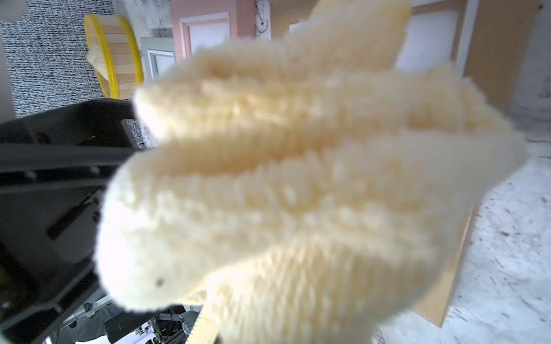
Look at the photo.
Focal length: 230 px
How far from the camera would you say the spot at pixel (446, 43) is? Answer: The distance from the camera to the spot at pixel (446, 43) is 4.6 inches.
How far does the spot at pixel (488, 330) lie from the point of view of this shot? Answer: The spot at pixel (488, 330) is at a depth of 5.9 inches.
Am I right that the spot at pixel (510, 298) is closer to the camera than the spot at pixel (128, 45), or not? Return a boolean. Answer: True
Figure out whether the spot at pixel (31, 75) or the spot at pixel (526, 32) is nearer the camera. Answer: Of the two, the spot at pixel (526, 32) and the spot at pixel (31, 75), the one nearest the camera is the spot at pixel (526, 32).
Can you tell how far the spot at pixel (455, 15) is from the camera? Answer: The spot at pixel (455, 15) appears at a camera distance of 4.4 inches.
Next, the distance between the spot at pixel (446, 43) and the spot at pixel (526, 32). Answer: The distance of the spot at pixel (446, 43) from the spot at pixel (526, 32) is about 1.1 inches.
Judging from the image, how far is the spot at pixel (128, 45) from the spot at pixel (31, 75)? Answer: The spot at pixel (31, 75) lies at a distance from the spot at pixel (128, 45) of about 9.1 inches.
